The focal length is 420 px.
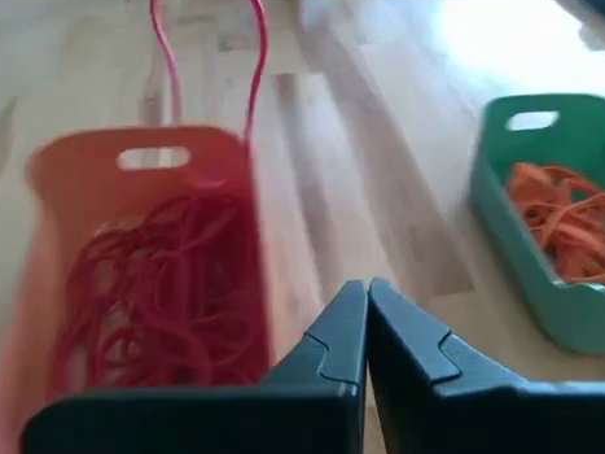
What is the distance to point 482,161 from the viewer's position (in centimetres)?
24.2

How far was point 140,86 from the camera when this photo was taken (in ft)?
1.119

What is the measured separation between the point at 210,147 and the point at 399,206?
124mm

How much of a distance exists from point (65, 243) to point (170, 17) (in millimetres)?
293

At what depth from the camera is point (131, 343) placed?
0.644 ft

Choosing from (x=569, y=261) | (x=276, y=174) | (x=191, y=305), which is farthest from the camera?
(x=276, y=174)

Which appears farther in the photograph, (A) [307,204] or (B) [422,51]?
(B) [422,51]

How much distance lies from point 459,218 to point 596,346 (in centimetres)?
10.4

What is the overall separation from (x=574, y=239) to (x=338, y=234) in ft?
0.430

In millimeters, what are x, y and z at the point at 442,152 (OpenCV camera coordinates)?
(104, -55, 306)

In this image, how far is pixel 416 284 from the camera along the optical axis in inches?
9.15

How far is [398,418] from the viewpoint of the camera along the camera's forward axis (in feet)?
0.243

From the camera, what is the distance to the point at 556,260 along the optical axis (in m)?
0.225

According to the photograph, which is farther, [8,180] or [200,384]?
[8,180]

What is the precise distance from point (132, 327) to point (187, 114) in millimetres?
180

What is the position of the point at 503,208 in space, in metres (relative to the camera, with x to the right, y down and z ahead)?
(0.111, -0.010, 0.226)

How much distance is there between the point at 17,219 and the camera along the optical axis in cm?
25.1

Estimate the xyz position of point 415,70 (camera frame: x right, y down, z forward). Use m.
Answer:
(0.103, -0.142, 0.377)

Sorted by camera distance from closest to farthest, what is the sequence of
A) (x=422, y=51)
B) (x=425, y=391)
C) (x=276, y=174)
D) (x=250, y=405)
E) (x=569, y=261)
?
(x=250, y=405), (x=425, y=391), (x=569, y=261), (x=276, y=174), (x=422, y=51)

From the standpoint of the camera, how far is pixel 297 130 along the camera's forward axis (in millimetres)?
314

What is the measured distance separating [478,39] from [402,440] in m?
0.454

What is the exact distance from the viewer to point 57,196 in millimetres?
212
